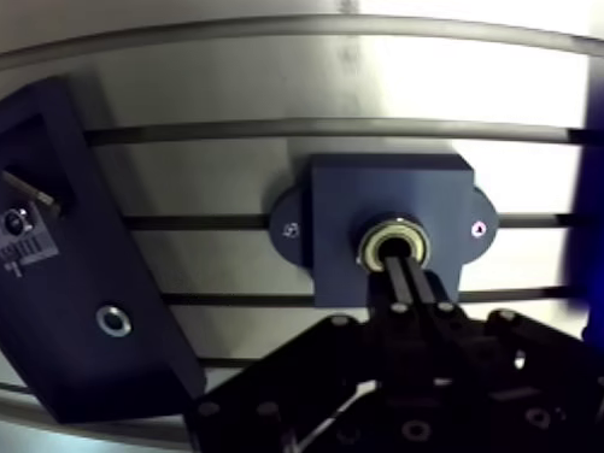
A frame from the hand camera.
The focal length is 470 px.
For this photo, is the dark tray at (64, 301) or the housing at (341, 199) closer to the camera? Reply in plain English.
The housing is closer.
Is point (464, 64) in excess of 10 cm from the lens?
Yep.
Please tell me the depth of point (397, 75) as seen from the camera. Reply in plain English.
20.6 cm or so.
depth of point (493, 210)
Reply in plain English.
About 22.4 cm.
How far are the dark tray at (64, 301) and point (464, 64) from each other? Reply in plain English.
roughly 26.8 cm
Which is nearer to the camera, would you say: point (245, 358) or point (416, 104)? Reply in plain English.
Point (416, 104), by the look of it.
